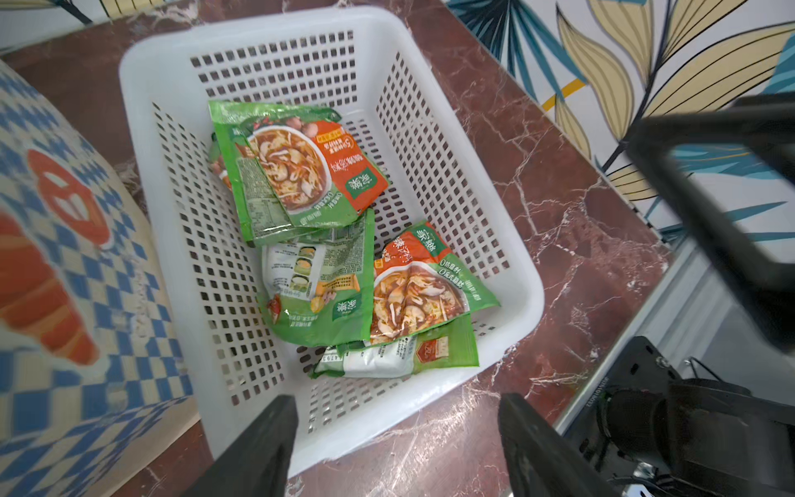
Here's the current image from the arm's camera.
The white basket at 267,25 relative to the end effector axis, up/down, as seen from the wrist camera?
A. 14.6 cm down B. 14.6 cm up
B.
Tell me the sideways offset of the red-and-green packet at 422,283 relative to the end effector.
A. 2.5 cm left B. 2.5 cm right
B.
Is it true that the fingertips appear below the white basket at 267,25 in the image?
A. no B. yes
B.
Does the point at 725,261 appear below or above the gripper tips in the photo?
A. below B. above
B.
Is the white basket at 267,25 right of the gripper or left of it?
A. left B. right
A.
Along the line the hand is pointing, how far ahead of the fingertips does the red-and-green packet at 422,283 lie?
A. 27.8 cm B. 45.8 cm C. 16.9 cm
C.
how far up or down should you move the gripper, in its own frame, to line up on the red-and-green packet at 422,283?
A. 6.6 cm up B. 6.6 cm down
B.
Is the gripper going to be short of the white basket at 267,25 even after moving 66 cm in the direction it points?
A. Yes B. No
B.
